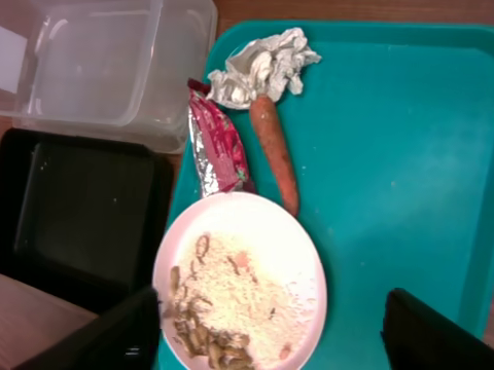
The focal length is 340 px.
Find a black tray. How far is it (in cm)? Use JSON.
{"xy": [78, 206], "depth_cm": 43.5}
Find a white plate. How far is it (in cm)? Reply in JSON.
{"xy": [240, 215], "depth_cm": 33.5}
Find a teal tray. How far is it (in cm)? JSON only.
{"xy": [402, 121], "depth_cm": 29.9}
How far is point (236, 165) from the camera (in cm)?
32.0
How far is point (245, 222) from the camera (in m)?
0.335
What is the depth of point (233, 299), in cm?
32.6
